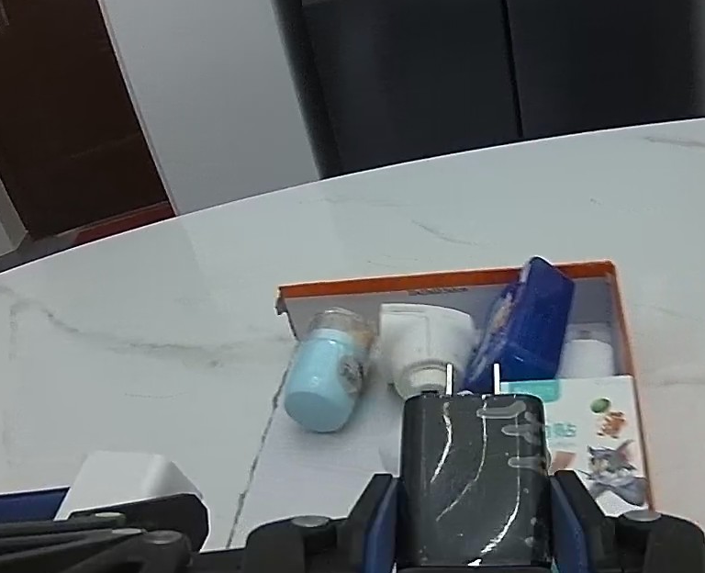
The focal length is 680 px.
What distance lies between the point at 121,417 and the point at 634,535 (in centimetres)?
45.9

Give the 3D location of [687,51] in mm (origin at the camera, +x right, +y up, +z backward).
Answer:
(725, 540, -1341)

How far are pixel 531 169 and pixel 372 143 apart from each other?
901 mm

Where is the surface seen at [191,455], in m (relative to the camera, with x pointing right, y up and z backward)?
(-0.110, -0.110, -0.441)

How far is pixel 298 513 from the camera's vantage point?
379 mm

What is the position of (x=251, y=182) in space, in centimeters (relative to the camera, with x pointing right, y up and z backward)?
(-23.0, 23.2, -152.1)

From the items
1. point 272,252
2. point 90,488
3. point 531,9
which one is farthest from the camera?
point 531,9

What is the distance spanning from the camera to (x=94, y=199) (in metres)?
2.554

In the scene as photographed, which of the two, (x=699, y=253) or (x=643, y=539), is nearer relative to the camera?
(x=643, y=539)

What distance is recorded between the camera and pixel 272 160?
58.71 inches

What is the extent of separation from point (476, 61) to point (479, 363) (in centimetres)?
114.3

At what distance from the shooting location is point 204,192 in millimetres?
1529

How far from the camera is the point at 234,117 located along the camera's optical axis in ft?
4.710

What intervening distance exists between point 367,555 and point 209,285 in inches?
21.01

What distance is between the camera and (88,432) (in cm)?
48.9

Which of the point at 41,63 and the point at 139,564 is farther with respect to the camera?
the point at 41,63

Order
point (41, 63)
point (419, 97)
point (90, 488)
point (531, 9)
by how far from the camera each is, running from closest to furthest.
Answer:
point (90, 488) → point (531, 9) → point (419, 97) → point (41, 63)

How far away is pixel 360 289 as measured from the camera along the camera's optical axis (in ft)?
1.536

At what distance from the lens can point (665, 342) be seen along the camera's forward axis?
1.358ft

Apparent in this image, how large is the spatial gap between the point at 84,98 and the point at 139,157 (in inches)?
12.15

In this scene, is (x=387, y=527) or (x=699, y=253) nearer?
(x=387, y=527)

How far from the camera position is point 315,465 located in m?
0.405
